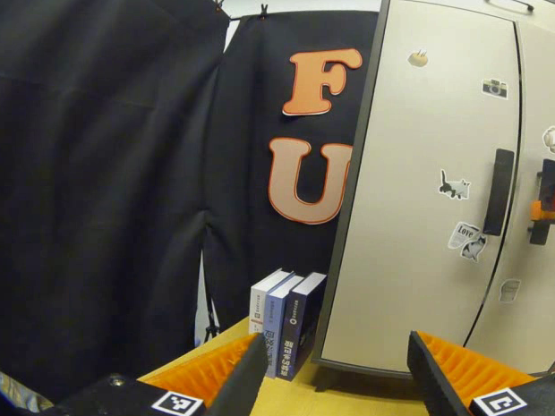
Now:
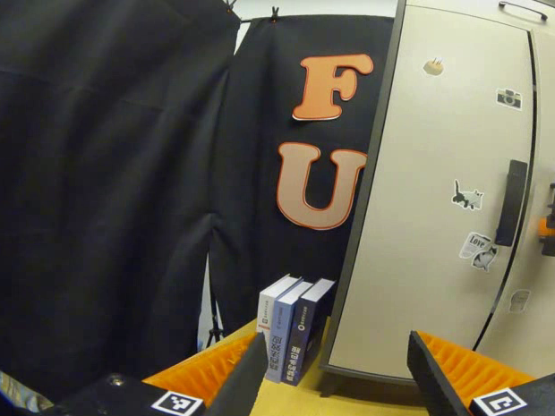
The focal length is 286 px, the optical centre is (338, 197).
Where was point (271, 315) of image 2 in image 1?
[263, 309]
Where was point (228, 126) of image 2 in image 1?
[219, 123]
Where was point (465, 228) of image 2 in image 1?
[453, 218]
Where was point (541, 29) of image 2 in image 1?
[527, 20]
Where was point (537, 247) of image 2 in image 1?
[525, 236]
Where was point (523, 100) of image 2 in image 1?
[509, 89]
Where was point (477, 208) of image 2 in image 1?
[464, 197]
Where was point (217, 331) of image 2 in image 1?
[214, 328]
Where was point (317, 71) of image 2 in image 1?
[306, 66]
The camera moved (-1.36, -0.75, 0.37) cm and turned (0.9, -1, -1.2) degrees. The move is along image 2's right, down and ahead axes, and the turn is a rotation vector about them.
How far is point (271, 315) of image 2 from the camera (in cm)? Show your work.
Match in image 1: (263, 309)
Lens distortion: too large to triangulate
Depth by eye ≈ 53.1 cm
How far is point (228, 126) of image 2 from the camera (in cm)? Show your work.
Match in image 1: (219, 123)
Lens distortion: too large to triangulate
Depth by eye ≈ 100.5 cm
